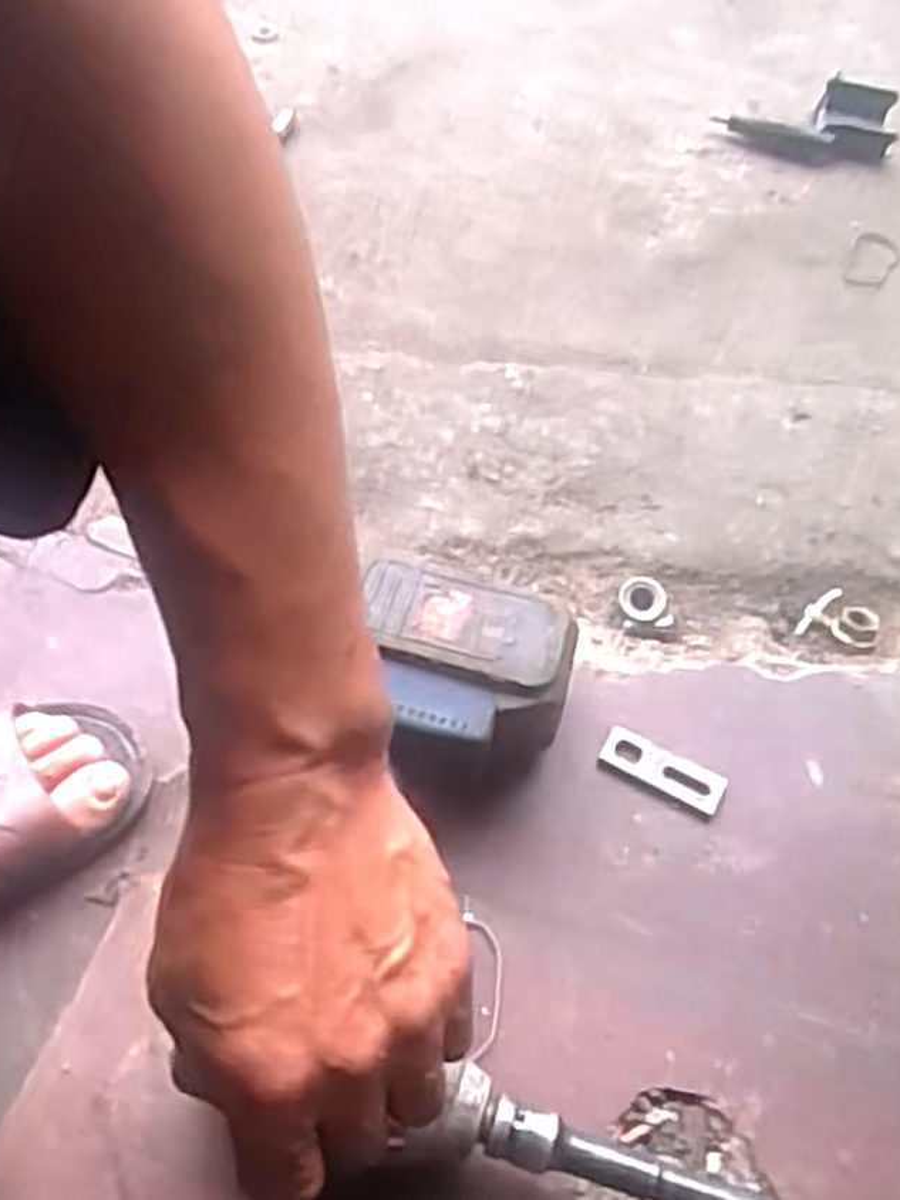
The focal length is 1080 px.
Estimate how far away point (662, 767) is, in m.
0.530
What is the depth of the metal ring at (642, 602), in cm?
61.4
